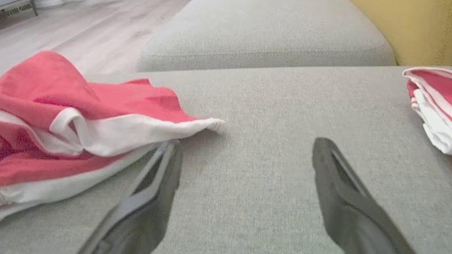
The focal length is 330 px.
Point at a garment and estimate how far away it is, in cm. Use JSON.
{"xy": [23, 141], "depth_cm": 23.4}
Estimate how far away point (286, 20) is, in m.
0.75
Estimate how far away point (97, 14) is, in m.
2.79
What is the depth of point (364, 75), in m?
0.42
